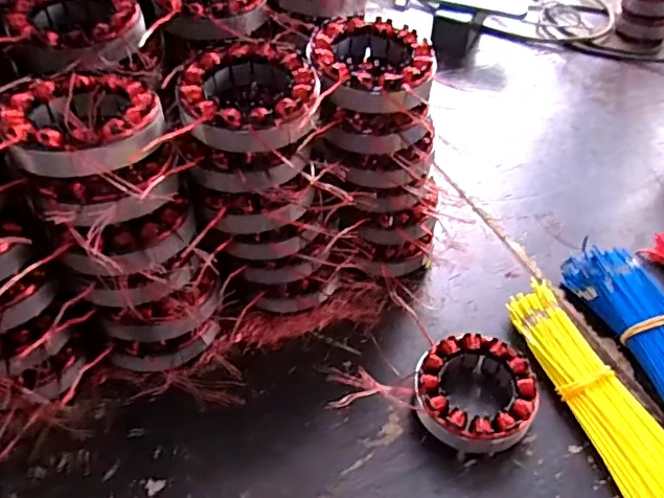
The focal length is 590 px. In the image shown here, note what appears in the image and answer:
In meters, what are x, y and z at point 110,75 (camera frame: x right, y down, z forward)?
(-0.137, -0.108, 0.392)

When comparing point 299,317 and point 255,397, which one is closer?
point 255,397

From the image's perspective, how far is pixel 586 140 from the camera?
682 millimetres

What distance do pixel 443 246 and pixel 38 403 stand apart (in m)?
0.344

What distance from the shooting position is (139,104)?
0.364 m

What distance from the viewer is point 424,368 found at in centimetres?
42.1

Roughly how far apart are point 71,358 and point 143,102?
0.630 ft

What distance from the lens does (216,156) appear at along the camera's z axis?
1.243 feet

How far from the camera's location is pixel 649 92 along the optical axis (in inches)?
30.67

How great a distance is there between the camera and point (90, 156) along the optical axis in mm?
337

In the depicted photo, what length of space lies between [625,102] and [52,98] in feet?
2.242

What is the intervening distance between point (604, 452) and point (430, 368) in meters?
0.135

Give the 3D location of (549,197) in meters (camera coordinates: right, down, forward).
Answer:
(0.229, -0.054, 0.600)

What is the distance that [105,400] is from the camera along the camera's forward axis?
16.94 inches

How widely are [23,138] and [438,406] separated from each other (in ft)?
0.962

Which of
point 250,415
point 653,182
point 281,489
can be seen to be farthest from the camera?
point 653,182

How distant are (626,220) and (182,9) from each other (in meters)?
0.457

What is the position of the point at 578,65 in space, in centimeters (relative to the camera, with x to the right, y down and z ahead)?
(35.5, -26.3, 82.6)

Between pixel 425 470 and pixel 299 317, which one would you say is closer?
pixel 425 470

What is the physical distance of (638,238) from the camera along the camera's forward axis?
0.563 meters

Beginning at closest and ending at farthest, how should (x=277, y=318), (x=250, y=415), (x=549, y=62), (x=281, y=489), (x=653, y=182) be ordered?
(x=281, y=489) → (x=250, y=415) → (x=277, y=318) → (x=653, y=182) → (x=549, y=62)

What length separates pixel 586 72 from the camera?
2.650ft

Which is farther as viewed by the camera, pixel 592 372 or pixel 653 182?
pixel 653 182
